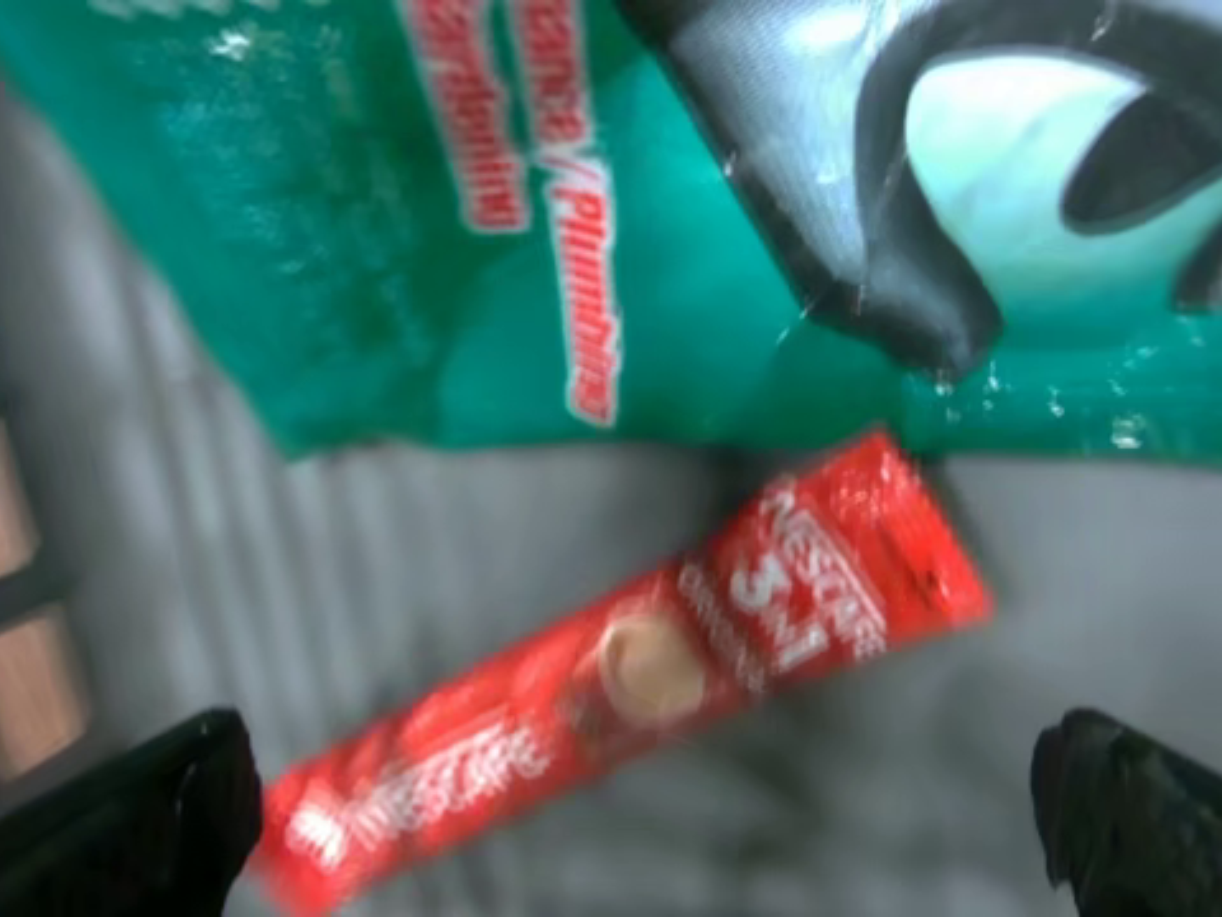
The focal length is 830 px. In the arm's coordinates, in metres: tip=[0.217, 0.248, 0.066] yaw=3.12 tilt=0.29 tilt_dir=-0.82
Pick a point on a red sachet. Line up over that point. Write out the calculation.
Red sachet: pixel (836, 576)
Spot straight below the gripper: (703, 615)
Offset right in the image ≈ 0.020 m
Offset up in the image ≈ 0.009 m
Image right, in the arm's axes = (cos(yaw), sin(yaw)) = (cos(3.12), sin(3.12)) = (-1.000, 0.022)
Image up, in the arm's axes = (-sin(yaw), cos(yaw)) = (-0.022, -1.000)
Move = offset right × image right + offset up × image up = 0.020 × (-1.000, 0.022) + 0.009 × (-0.022, -1.000) = (-0.020, -0.009) m
Target = tip + move = (0.217, 0.248) + (-0.020, -0.009) = (0.197, 0.239) m
Length of the move = √((-0.020)² + (-0.009)²) = 0.022 m
Lined up before moving (within 0.02 m)? 0.022 ≥ 0.02, so no
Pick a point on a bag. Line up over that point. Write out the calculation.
Bag: pixel (999, 225)
Spot straight below the gripper: (703, 615)
Offset right in the image ≈ 0.038 m
Offset up in the image ≈ 0.060 m
Image right, in the arm's axes = (cos(yaw), sin(yaw)) = (cos(3.12), sin(3.12)) = (-1.000, 0.022)
Image up, in the arm's axes = (-sin(yaw), cos(yaw)) = (-0.022, -1.000)
Move = offset right × image right + offset up × image up = 0.038 × (-1.000, 0.022) + 0.060 × (-0.022, -1.000) = (-0.039, -0.059) m
Target = tip + move = (0.217, 0.248) + (-0.039, -0.059) = (0.178, 0.189) m
Length of the move = √((-0.039)² + (-0.059)²) = 0.071 m
Lined up before moving (within 0.02 m)? 0.071 ≥ 0.02, so no
